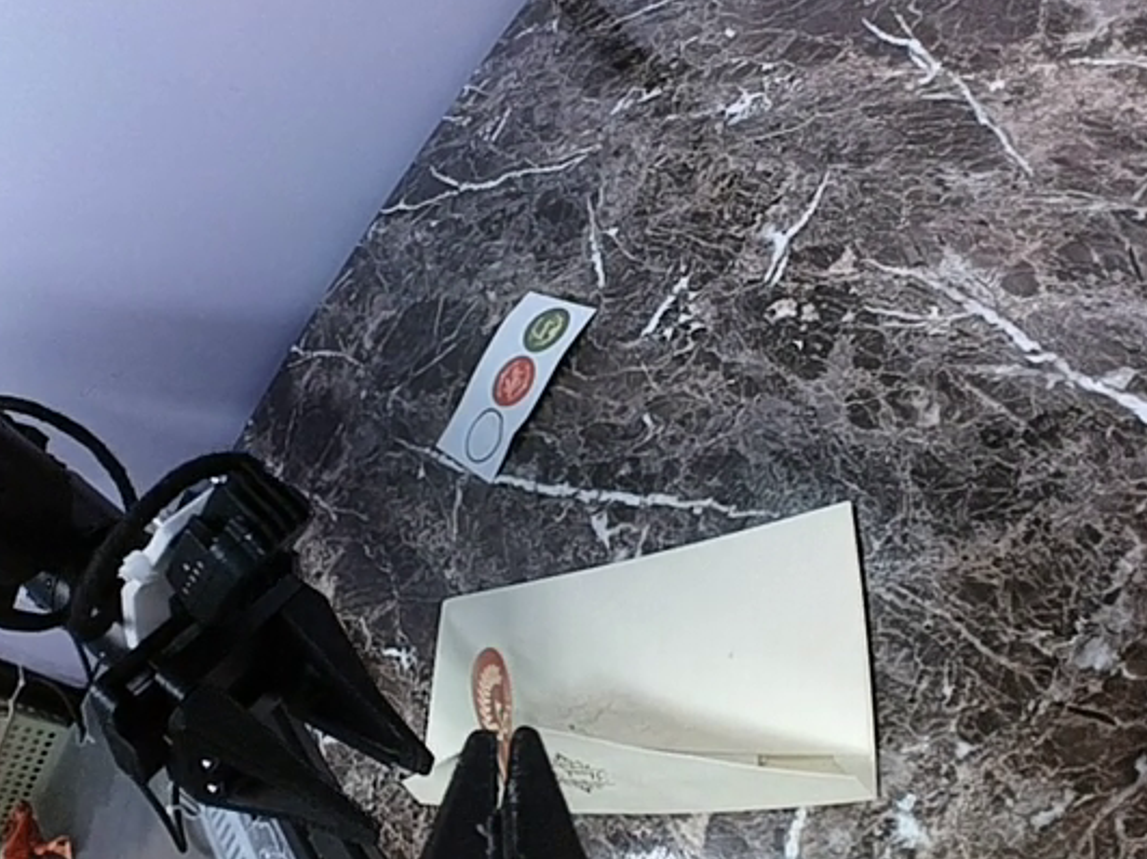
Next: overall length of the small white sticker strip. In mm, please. 112 millimetres
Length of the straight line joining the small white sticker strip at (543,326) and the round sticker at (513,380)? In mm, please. 37 millimetres
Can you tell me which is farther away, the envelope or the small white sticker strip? the small white sticker strip
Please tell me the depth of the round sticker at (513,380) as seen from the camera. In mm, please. 431 millimetres
